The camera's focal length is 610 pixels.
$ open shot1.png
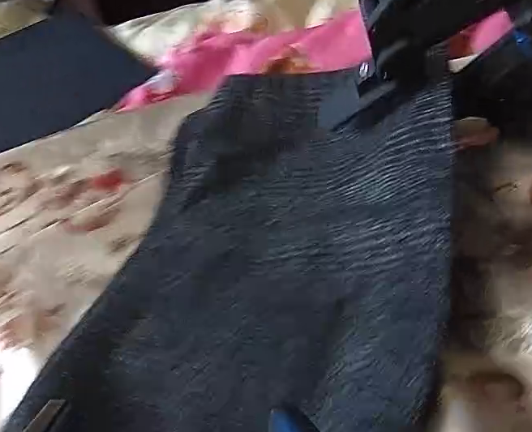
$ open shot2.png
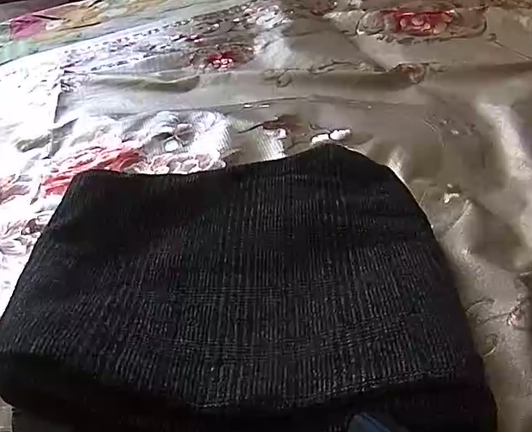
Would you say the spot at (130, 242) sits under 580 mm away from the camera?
Yep
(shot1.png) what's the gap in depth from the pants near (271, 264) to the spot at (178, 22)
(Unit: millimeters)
244
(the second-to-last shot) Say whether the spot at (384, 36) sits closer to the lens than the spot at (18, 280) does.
Yep
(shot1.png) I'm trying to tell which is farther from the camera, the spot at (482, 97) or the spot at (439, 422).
spot at (482, 97)
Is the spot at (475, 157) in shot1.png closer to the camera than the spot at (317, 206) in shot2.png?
Yep
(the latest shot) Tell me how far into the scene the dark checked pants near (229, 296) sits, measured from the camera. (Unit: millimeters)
296
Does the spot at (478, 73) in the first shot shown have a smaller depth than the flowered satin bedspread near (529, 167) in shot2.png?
Yep
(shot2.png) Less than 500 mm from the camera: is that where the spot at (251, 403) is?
Yep
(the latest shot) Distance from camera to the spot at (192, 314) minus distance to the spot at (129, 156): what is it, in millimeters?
-248
